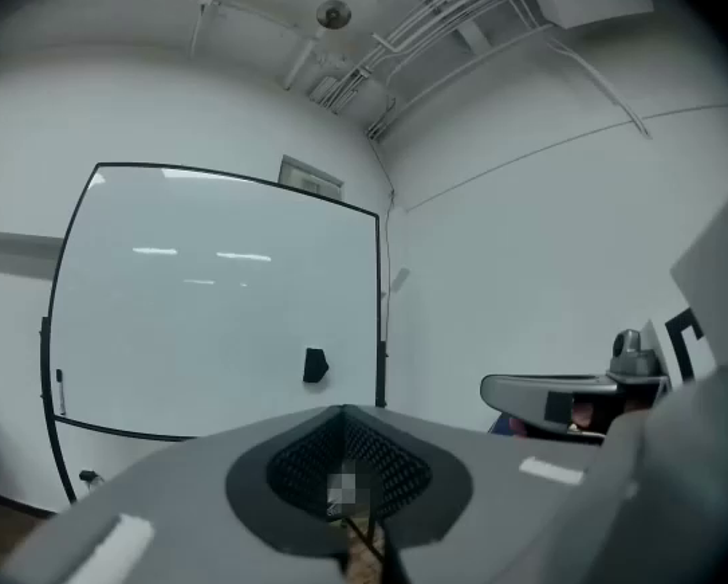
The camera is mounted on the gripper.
Operator: Tell me the distance from the camera to the point at (334, 121). A rough figure will do.
Robot: 1496 millimeters
Operator: Tell me the distance from the camera to the eraser at pixel (315, 364). A rough figure will do.
Robot: 605 millimeters
Operator: Tell me the distance from the camera to the point at (251, 302). A rough figure will do.
Robot: 560 millimeters
Operator: Tell me the distance from the camera to the point at (418, 322). A rough figure will do.
Robot: 1352 millimeters
Operator: Tell me the distance from the camera to the point at (243, 140). A rough figure will do.
Robot: 932 millimeters
Operator: Tell me the distance from the camera to the point at (270, 281). A rough figure will do.
Robot: 605 millimeters
Operator: Tell me the distance from the viewpoint to the point at (323, 391). A rough figure will do.
Robot: 627 millimeters
